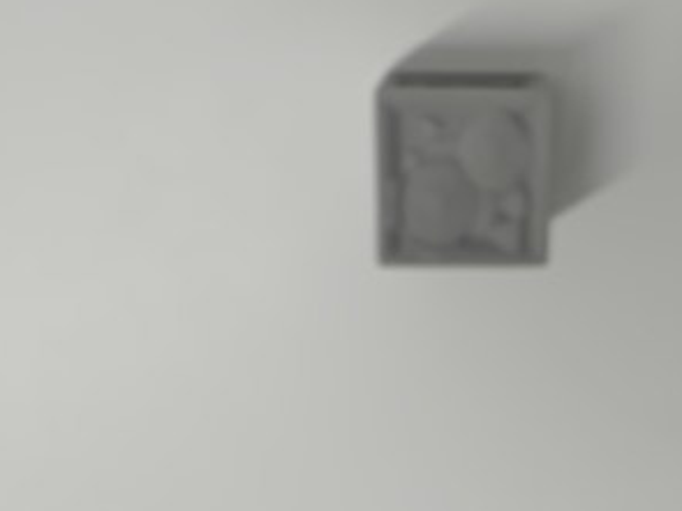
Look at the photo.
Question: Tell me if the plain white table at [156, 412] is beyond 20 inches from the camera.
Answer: No

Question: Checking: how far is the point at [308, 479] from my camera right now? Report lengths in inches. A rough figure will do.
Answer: 17 inches

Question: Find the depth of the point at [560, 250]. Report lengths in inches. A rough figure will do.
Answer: 16 inches

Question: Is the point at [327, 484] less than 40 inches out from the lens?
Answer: Yes

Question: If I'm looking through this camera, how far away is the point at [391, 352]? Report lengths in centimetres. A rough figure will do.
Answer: 42 centimetres

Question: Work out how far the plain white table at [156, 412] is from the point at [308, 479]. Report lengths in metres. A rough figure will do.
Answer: 0.06 metres

